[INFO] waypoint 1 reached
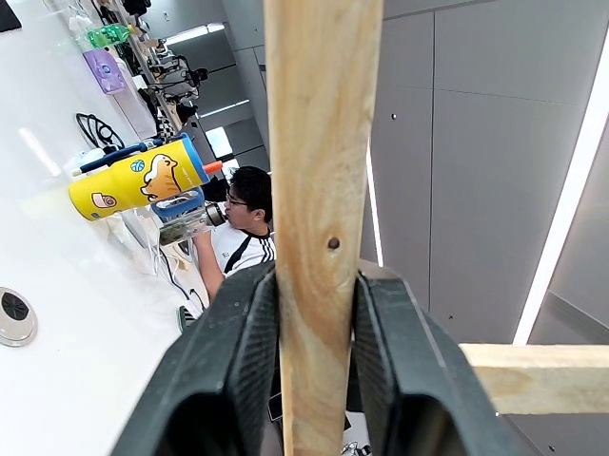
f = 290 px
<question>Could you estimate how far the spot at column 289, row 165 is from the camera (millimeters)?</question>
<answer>67 mm.</answer>
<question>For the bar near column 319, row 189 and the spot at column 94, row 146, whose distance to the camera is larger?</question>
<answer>The spot at column 94, row 146.</answer>
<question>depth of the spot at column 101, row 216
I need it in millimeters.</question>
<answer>498 mm.</answer>
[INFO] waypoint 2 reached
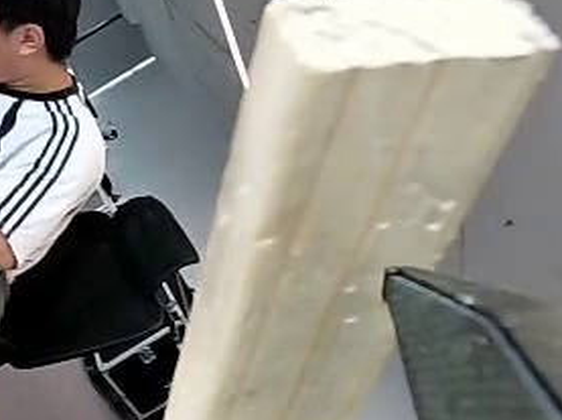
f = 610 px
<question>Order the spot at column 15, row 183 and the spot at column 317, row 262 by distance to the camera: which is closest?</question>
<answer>The spot at column 317, row 262.</answer>
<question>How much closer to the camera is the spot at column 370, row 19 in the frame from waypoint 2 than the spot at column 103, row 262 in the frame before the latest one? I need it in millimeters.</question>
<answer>392 mm.</answer>
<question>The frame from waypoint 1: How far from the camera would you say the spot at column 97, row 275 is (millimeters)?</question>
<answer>439 mm.</answer>
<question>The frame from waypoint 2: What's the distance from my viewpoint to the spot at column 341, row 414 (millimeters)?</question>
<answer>112 mm.</answer>
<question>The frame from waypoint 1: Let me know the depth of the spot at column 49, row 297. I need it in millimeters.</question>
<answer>323 mm.</answer>
